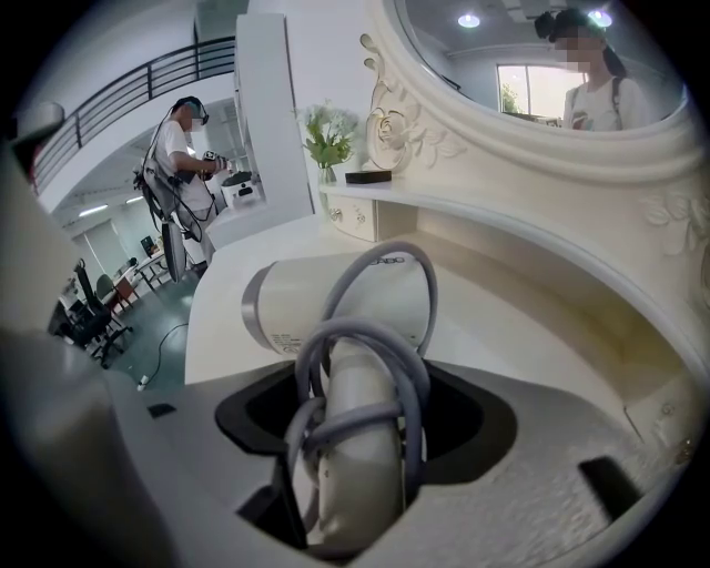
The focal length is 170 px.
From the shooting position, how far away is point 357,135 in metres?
0.330

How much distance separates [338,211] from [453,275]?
0.775 ft

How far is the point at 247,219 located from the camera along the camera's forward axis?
80.0 centimetres

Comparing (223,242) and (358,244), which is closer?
(358,244)

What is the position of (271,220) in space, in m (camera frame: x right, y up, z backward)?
(-0.490, 0.339, -0.871)

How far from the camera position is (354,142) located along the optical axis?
347mm

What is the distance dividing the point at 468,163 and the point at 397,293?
0.781ft

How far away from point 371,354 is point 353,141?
0.462 m

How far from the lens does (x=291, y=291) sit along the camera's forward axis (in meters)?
0.099

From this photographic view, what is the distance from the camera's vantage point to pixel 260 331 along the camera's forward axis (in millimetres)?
101

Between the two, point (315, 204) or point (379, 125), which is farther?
point (315, 204)

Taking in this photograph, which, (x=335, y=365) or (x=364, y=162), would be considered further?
(x=364, y=162)

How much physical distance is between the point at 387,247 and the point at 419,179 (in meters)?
0.261

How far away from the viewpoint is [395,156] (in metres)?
0.280

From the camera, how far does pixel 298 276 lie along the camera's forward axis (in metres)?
0.101

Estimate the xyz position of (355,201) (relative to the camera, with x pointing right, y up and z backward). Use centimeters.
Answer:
(-0.1, 13.0, -26.4)

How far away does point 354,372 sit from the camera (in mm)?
78

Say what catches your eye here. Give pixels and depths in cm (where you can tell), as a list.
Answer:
- white hair dryer [333, 300]: 9.0 cm
- gray cord [383, 333]
